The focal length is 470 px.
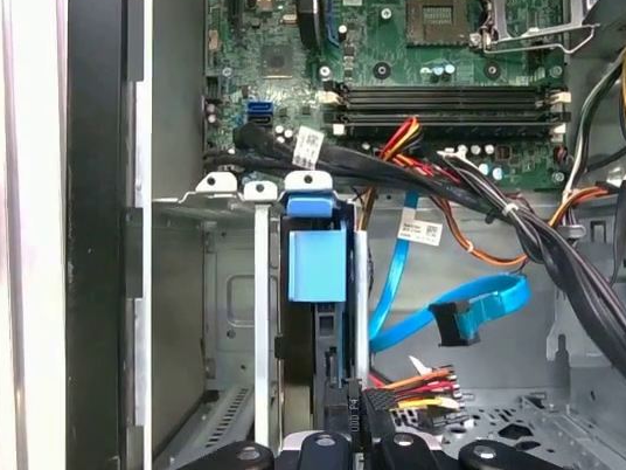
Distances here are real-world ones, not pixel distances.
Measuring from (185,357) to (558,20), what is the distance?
32.5 centimetres

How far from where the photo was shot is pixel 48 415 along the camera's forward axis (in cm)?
33.9

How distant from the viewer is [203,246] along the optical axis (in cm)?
32.8

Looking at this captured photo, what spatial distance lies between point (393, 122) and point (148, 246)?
18.8cm

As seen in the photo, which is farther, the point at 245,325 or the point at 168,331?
the point at 245,325

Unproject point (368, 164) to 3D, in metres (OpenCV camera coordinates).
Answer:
(0.029, -0.036, 0.239)

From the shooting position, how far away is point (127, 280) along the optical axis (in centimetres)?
16.2

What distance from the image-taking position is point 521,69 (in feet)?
1.017

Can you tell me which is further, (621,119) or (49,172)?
(49,172)

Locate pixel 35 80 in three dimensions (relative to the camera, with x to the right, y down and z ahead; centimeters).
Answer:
(-20.3, -11.3, 34.1)

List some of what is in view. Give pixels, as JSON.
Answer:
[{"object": "flat blue cable", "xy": [473, 301]}]

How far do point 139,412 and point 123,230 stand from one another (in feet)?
0.209

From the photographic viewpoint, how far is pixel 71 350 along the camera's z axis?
0.517 ft

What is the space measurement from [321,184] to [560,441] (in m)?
0.212

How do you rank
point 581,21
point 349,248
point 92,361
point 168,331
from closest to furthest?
point 92,361 < point 349,248 < point 168,331 < point 581,21

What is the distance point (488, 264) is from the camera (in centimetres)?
32.4

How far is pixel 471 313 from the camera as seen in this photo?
19.8 centimetres

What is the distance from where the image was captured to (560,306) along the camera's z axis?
26.5cm
